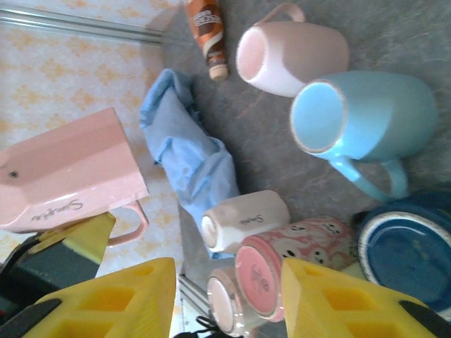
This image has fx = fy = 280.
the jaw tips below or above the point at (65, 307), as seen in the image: above
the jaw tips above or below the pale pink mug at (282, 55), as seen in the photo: below
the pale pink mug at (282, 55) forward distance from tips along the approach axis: 8.3 inches
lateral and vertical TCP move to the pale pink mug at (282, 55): 2.0 inches right, 2.1 inches up
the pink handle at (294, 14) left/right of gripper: right
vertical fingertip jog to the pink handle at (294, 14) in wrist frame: 3.7 inches up
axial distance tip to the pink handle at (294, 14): 12.0 inches
